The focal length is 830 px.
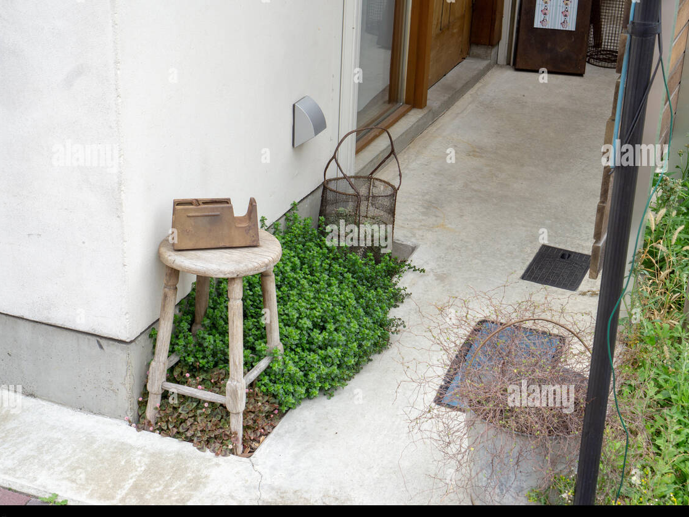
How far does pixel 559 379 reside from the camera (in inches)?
120

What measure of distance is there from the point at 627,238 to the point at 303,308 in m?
2.01

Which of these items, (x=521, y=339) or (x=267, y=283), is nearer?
(x=521, y=339)

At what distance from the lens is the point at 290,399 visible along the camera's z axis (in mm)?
3883

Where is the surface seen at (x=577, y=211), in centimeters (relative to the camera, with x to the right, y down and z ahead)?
(169, -34, 597)

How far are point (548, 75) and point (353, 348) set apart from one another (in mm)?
5735

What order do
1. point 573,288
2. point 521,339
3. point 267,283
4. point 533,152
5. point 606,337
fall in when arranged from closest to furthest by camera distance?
point 606,337
point 521,339
point 267,283
point 573,288
point 533,152

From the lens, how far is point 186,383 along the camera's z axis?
388 centimetres

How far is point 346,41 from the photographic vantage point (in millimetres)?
5239

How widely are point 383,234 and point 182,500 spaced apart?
7.19 feet

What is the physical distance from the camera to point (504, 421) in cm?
289

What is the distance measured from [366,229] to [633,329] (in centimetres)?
171

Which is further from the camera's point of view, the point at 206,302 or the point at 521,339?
the point at 206,302

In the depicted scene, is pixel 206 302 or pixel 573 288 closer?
pixel 206 302

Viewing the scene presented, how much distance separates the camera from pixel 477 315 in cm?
465

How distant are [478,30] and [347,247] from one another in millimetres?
4884

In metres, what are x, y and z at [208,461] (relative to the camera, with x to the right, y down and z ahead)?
(-0.60, 0.89, 3.63)

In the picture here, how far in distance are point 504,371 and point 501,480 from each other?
40 centimetres

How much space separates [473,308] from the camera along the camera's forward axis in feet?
15.5

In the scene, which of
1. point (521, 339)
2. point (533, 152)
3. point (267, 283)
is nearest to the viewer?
point (521, 339)

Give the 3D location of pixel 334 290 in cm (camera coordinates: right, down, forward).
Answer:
(-6, 17, 435)

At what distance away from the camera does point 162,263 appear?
151 inches

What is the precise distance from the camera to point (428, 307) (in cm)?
481
